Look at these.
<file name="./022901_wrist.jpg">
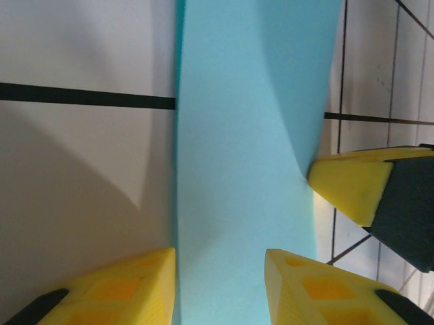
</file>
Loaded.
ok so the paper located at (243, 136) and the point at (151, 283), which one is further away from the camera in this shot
paper located at (243, 136)
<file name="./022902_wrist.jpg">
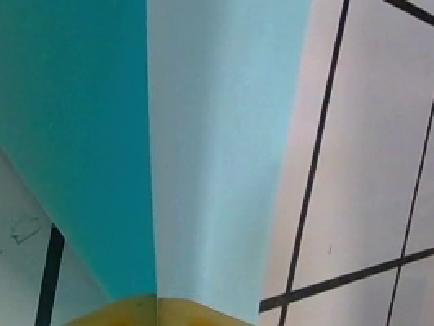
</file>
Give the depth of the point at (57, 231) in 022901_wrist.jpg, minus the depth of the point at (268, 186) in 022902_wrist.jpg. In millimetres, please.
-109
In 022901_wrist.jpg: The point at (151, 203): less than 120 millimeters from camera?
Yep.
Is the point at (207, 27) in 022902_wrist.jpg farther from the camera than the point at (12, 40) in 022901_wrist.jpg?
Yep.
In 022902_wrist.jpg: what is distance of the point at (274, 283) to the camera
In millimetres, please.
200
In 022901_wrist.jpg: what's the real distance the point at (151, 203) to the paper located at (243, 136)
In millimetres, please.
49
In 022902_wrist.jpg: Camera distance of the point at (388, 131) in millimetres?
246
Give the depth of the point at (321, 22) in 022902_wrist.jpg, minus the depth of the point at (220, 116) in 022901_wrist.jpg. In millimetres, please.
80
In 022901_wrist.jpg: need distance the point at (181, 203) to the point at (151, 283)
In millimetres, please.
34
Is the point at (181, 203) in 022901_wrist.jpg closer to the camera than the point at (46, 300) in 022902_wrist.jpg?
Yep.
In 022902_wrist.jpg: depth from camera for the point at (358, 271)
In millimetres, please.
252
